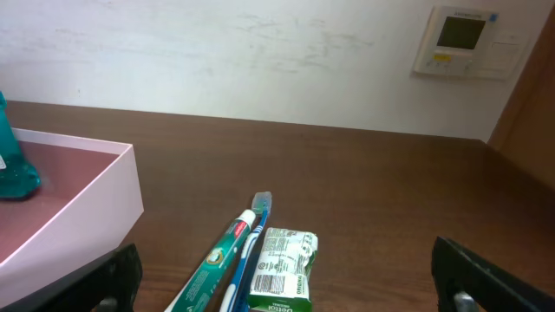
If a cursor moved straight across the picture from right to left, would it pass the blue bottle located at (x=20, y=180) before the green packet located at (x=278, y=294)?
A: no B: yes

A

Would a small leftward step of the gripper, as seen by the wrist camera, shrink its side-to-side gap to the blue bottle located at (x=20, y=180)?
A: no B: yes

B

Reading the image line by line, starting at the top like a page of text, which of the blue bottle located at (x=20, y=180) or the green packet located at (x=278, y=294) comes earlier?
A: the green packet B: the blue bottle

B

